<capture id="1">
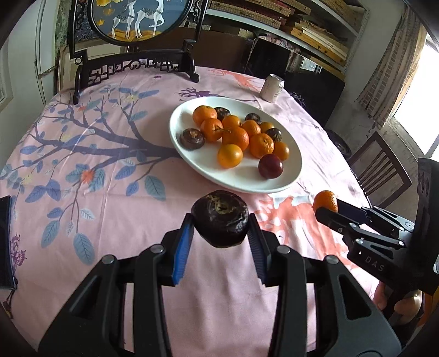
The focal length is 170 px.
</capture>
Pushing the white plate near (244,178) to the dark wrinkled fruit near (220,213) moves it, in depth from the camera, closer
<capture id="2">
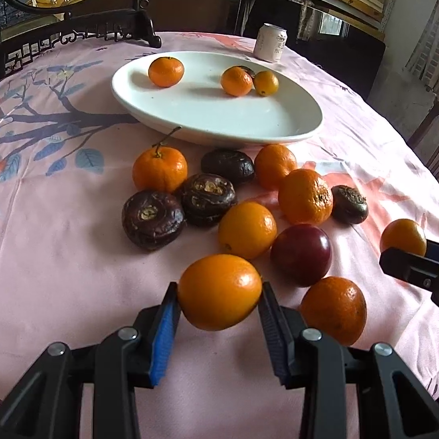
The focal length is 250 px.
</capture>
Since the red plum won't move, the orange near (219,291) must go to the right in the image to meet it.
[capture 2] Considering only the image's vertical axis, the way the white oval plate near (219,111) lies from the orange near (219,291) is up.
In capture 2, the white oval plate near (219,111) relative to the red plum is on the left.
